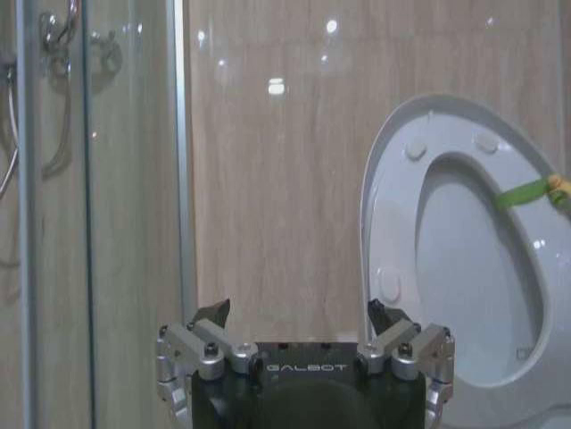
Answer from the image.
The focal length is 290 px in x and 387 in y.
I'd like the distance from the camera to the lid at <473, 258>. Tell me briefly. The lid at <473, 258> sits about 53.7 cm away.
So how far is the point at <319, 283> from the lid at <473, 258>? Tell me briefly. About 36.7 cm.
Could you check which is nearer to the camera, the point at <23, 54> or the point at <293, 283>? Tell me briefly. The point at <23, 54> is in front.
